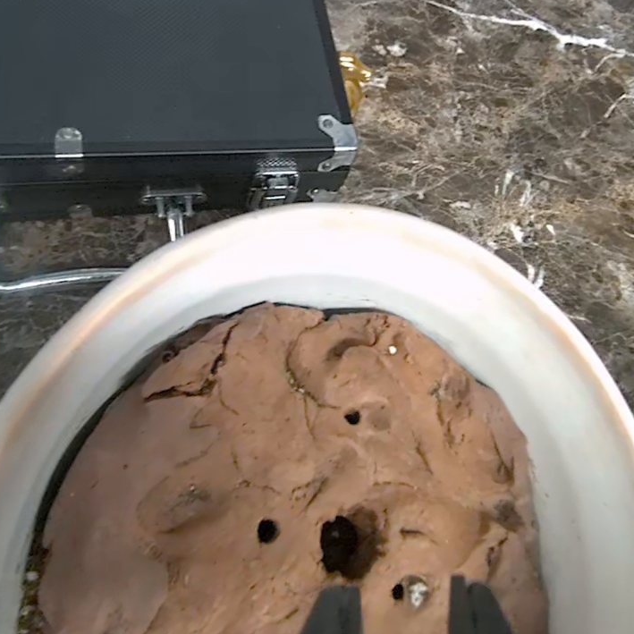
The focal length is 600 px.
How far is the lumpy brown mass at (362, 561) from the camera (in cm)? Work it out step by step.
Physical size ≈ 16.9 cm
Edges: (45, 564), (538, 560)
Size in pixels = √((538 - 45)² + (564 - 560)²) = 493 px
Depth = focal length · physical size / size in pixels = 600 · 16.9 / 493 = 20.6 cm
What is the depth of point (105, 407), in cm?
20.2
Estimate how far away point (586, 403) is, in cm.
20.5
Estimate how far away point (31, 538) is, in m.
0.18
